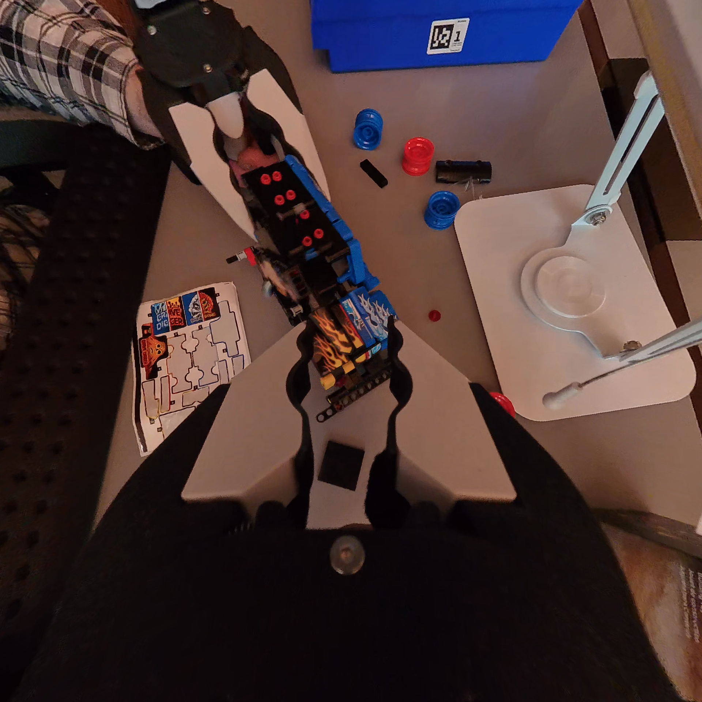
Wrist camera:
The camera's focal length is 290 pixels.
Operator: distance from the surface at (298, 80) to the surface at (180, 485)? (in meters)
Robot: 0.472 m.
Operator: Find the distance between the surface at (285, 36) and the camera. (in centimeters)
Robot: 38.5 cm.
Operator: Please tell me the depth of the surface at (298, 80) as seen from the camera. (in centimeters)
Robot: 36.4 cm.
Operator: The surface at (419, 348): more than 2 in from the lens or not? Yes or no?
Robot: Yes.
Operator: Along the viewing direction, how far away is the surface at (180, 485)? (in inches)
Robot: 2.5 in.
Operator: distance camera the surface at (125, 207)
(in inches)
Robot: 11.7 in.
